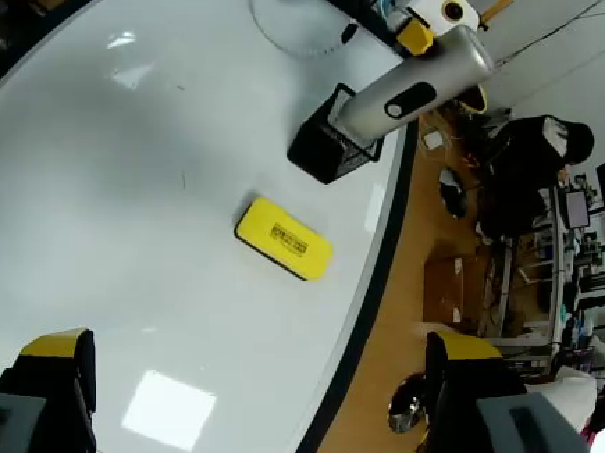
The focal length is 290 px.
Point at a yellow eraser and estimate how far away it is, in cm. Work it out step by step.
Position in the image: (267, 227)
Edges: (244, 213), (325, 267)
Apparent size = √((325 − 244)² + (267 − 213)²) = 97 px
Real size ≈ 11.1 cm
Depth = focal length × real size / apparent size = 290 × 11.1 / 97 = 33.2 cm
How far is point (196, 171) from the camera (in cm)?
32.8
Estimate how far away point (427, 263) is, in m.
1.469
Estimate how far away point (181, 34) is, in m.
0.370
